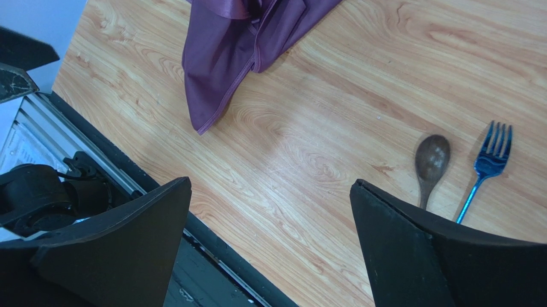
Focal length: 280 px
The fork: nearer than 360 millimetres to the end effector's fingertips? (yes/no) Yes.
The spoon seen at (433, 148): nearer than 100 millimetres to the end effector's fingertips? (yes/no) No.
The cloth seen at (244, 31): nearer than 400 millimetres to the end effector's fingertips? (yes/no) Yes.
